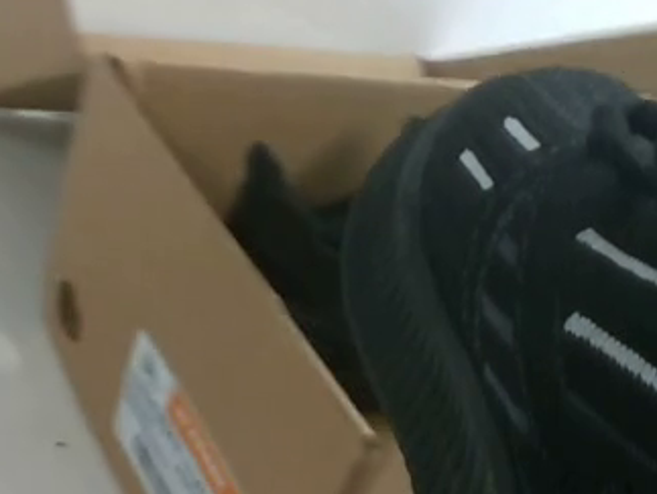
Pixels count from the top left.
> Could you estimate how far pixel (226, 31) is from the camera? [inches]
29.2 in
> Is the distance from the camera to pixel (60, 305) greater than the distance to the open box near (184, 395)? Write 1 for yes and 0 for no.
1
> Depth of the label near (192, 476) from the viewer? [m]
0.408 m
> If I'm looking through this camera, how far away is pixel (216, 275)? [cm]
39.3 cm
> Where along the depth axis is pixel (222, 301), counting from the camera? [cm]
39.0 cm
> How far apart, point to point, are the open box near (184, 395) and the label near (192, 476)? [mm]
28 mm
